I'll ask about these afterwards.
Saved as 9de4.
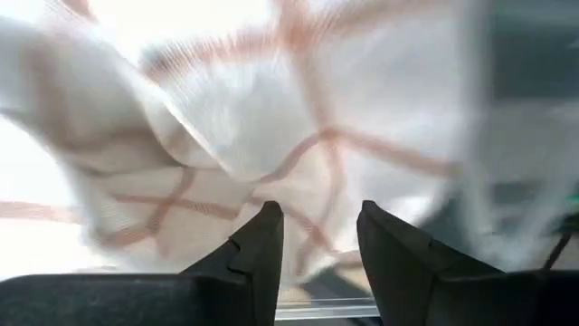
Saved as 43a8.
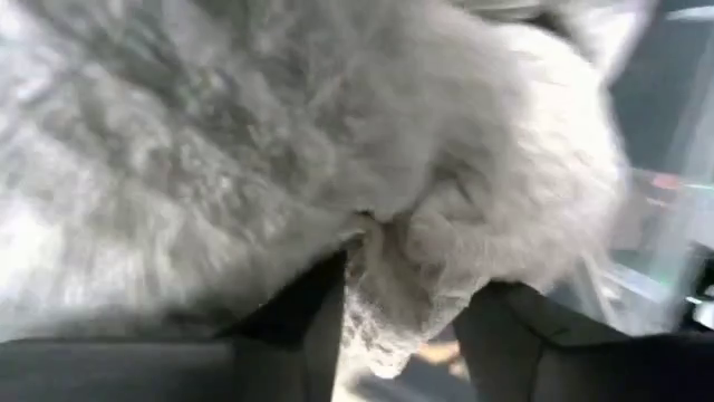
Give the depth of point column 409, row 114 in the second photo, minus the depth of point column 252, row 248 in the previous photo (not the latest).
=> 2.5 centimetres
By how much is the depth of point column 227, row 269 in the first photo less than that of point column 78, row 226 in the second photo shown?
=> 2.1 centimetres
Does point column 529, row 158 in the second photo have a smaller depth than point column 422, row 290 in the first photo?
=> no
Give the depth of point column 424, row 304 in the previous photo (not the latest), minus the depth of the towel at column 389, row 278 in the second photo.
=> -3.2 centimetres
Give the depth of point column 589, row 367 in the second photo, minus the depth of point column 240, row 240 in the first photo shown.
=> -2.7 centimetres
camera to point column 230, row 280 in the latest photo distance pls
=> about 8.5 centimetres
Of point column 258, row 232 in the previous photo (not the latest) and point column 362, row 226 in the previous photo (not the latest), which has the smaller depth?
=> point column 258, row 232 in the previous photo (not the latest)
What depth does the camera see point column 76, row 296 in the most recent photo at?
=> about 8.0 centimetres
